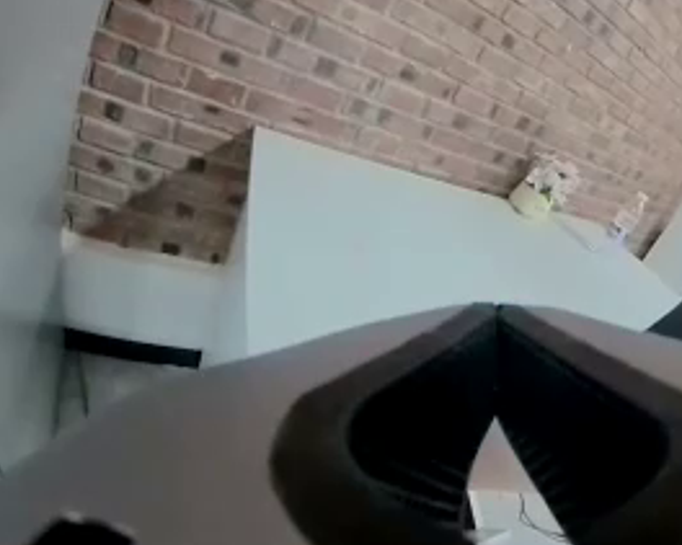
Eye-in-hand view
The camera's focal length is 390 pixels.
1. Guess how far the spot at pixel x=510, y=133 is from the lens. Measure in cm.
Approximately 90.5 centimeters.
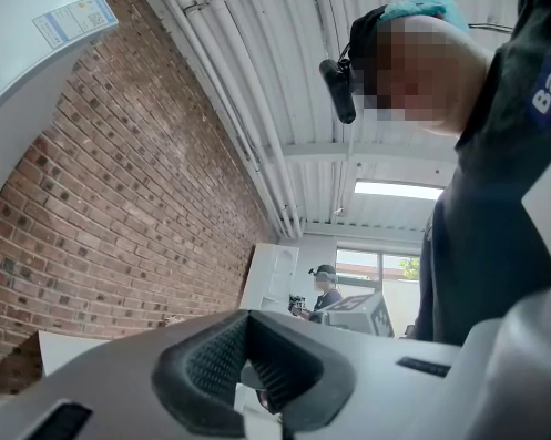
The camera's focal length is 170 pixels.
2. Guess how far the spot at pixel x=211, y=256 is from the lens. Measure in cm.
Approximately 135.5 centimeters.
